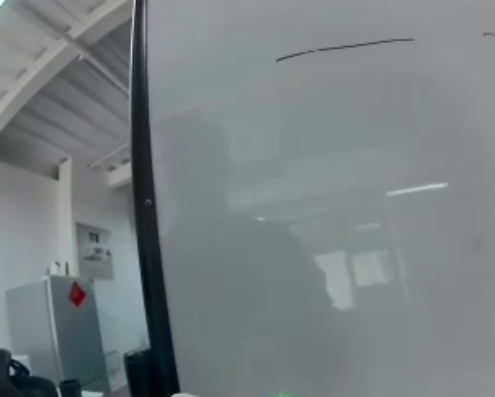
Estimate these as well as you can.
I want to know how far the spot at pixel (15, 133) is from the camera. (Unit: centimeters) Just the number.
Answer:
243.3
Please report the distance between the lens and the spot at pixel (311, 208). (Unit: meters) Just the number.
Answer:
0.197
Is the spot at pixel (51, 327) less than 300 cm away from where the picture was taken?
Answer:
yes
